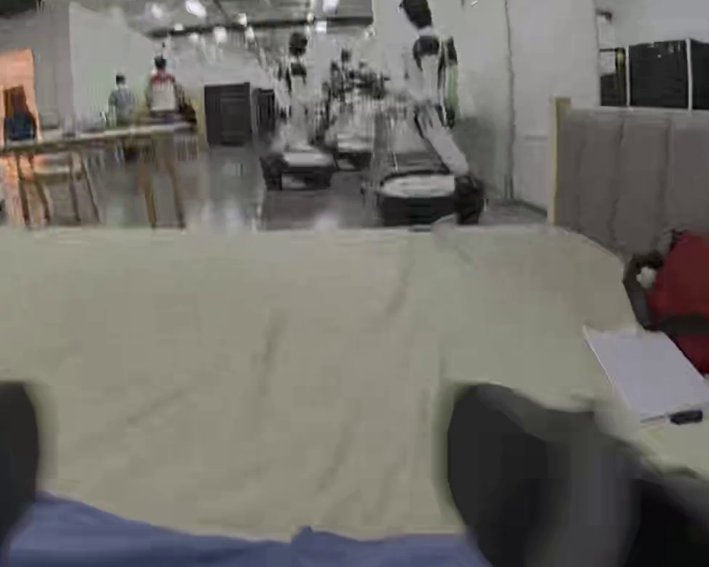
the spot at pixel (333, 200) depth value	3555mm.
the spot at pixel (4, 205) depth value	3195mm.
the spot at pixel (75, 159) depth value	2584mm.
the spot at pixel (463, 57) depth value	3583mm.
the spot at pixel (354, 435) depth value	450mm.
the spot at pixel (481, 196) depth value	2552mm.
